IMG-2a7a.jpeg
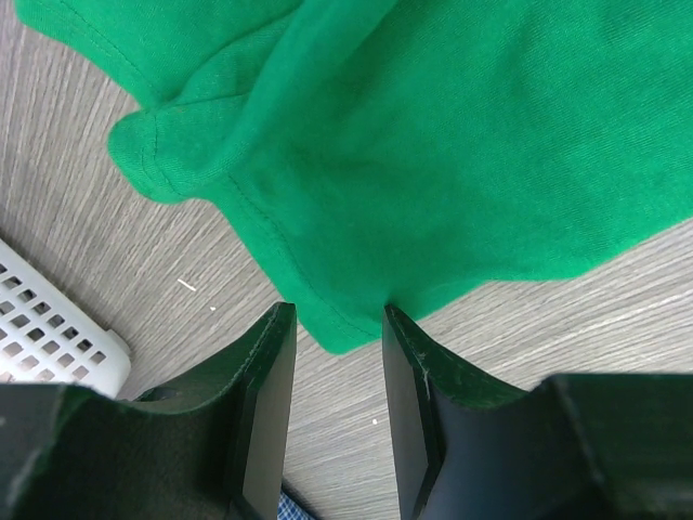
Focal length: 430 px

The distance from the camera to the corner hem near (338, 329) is 17 cm.
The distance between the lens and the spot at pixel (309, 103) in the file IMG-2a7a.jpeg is 13 cm.
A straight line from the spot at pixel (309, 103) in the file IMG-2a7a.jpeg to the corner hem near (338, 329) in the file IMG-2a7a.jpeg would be 9 cm long.
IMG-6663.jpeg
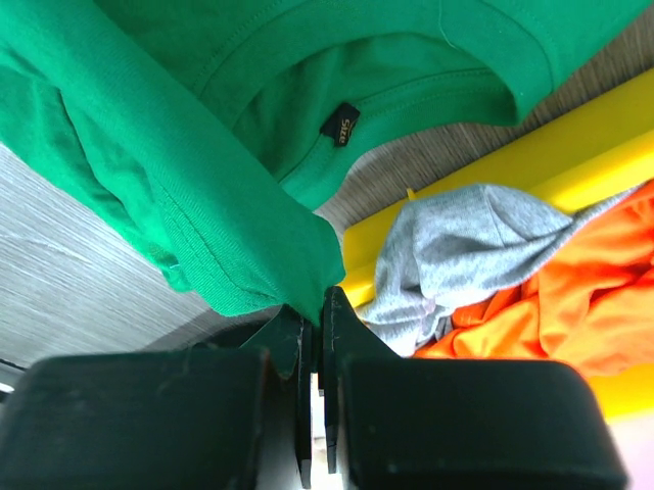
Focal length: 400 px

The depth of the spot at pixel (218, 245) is 12 cm.
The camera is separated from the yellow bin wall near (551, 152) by 17 cm.
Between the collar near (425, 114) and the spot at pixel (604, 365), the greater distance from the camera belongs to the spot at pixel (604, 365).
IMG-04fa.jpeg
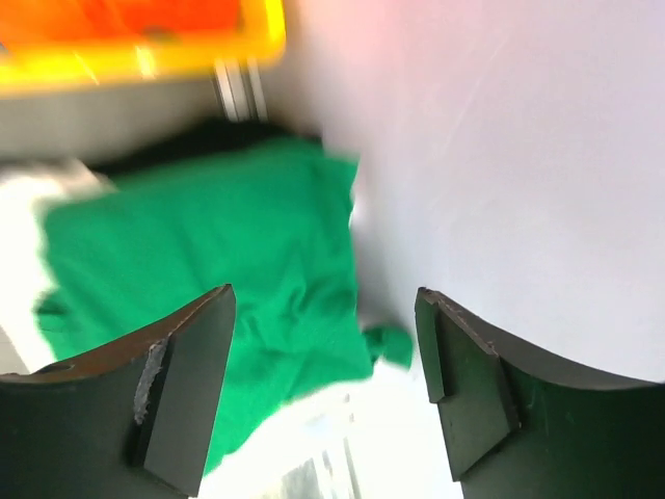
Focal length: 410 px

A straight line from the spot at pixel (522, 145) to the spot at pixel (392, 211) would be 10 cm long.
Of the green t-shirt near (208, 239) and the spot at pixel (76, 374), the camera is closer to the spot at pixel (76, 374).
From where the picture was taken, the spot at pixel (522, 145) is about 17 cm away.
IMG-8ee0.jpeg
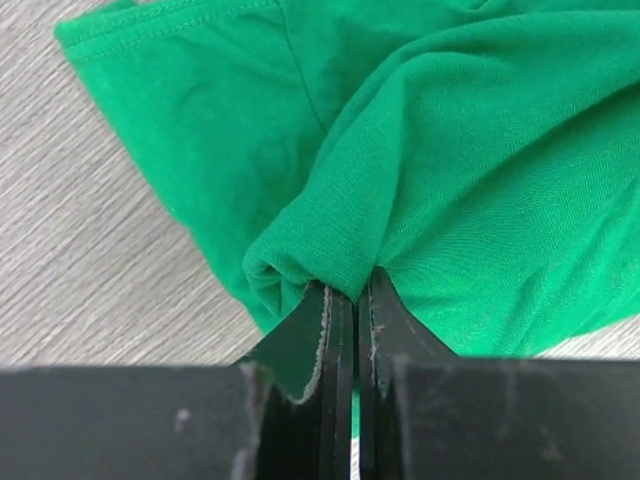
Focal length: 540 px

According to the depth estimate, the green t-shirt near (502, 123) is 13 cm from the camera.
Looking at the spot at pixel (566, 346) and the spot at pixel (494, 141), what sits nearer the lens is the spot at pixel (494, 141).
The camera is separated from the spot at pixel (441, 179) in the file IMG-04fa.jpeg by 21 cm.
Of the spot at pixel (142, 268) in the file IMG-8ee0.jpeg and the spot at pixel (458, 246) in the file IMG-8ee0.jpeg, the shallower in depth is the spot at pixel (458, 246) in the file IMG-8ee0.jpeg.
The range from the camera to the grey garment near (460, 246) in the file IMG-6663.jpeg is 15 cm.
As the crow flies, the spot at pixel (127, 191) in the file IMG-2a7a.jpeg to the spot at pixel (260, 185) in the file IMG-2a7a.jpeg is 8 cm.
